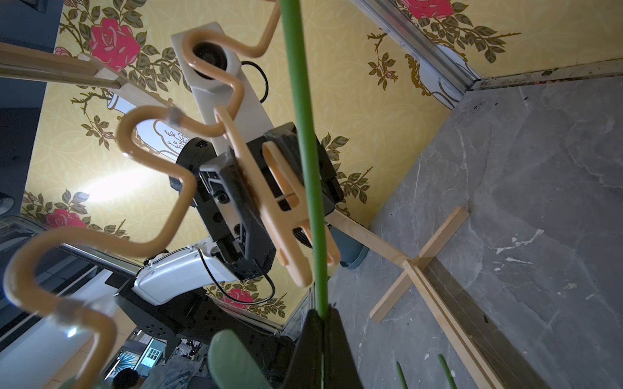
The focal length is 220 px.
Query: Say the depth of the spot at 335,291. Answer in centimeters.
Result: 65.4 cm
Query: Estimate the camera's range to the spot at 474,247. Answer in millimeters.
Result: 356 mm
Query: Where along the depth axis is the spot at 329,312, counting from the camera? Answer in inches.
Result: 3.4 in
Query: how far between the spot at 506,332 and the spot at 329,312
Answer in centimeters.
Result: 31.3 cm
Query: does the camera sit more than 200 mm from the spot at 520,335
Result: yes
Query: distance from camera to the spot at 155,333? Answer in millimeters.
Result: 408 mm
